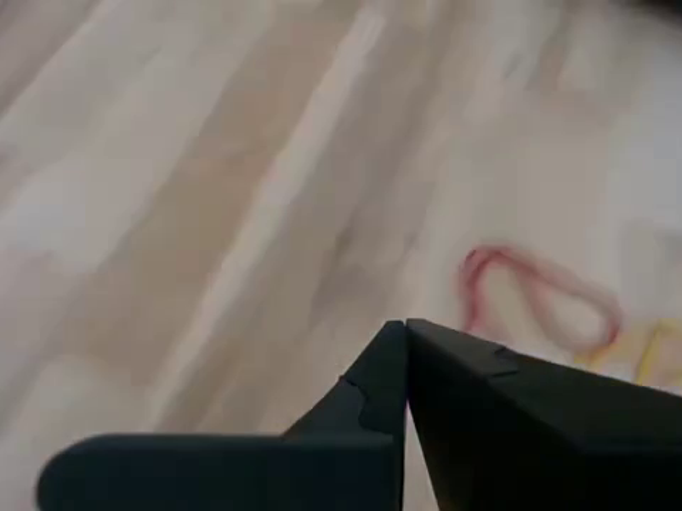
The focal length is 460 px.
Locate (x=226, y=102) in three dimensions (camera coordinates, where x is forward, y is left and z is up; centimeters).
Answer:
(24.7, 6.1, 8.1)

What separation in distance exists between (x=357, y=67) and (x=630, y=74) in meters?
0.176

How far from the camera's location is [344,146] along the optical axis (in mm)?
245

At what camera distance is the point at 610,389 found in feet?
0.193

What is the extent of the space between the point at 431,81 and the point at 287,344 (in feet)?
0.562

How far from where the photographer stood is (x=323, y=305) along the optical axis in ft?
0.698

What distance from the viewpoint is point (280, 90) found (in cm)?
25.4

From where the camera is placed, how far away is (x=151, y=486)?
3.7 centimetres

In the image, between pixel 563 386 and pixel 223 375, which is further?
pixel 223 375

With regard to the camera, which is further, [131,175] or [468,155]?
[468,155]

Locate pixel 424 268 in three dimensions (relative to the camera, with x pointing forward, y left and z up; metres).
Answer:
(0.224, -0.041, -0.007)

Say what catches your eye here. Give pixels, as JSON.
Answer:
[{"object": "yellow band", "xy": [671, 348]}, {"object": "red bands", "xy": [529, 300]}]

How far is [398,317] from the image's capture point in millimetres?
214

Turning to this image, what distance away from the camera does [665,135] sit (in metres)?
0.270

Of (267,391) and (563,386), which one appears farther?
(267,391)

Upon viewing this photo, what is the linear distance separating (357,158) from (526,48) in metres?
0.140

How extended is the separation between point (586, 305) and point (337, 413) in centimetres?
20.2

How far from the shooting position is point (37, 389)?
0.621ft
